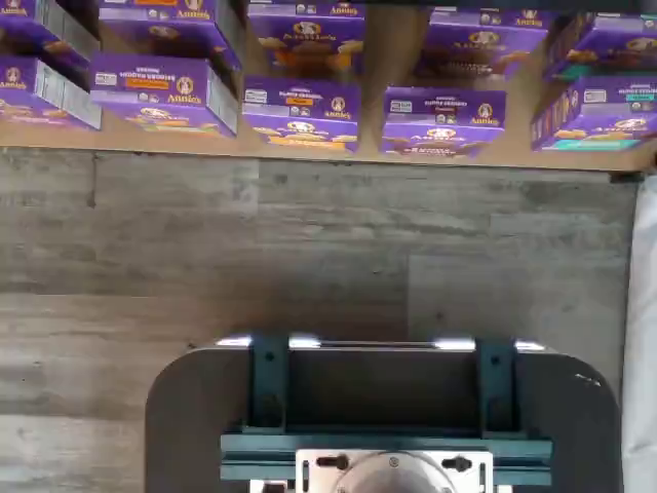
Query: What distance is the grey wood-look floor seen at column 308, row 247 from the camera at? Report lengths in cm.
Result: 99 cm
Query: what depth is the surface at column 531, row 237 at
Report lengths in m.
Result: 0.98 m
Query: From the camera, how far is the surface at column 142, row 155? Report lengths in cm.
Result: 100 cm
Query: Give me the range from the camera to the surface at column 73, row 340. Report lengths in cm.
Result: 100 cm
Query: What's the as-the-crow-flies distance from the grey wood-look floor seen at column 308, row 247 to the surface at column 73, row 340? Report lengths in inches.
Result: 16 in
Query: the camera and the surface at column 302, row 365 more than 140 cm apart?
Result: no
